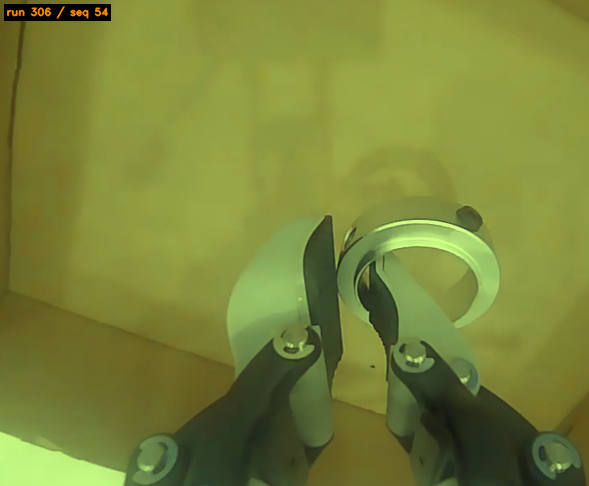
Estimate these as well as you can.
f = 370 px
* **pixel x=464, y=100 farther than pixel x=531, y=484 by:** 9 cm
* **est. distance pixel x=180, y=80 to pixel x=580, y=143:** 18 cm
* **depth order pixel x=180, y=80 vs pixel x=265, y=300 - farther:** pixel x=180, y=80
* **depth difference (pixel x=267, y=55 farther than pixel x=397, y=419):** 7 cm
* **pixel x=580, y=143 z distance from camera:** 15 cm
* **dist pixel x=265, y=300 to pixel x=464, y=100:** 12 cm
